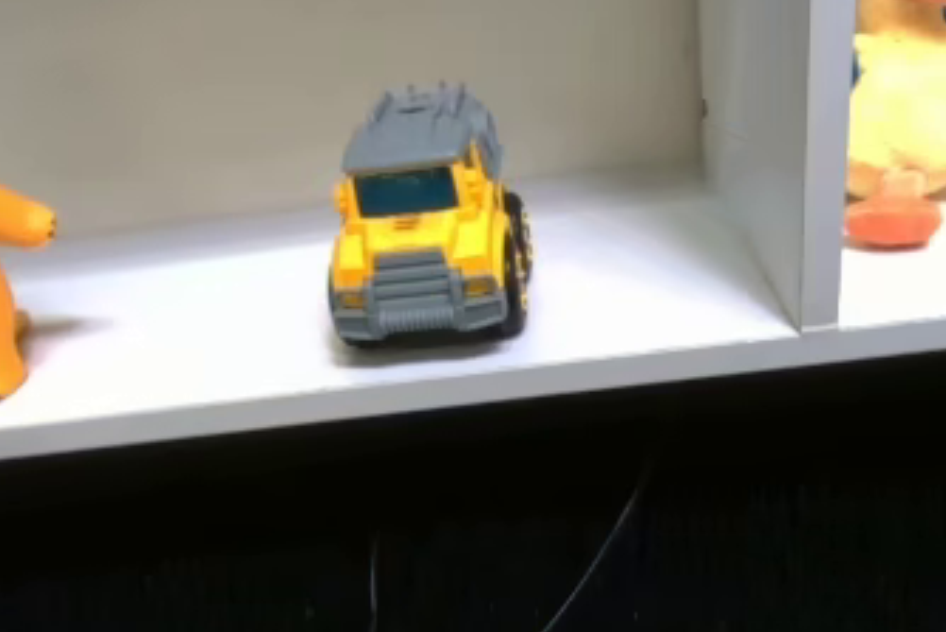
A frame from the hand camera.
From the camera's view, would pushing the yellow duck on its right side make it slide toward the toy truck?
Yes.
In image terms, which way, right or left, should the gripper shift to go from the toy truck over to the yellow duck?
Right.
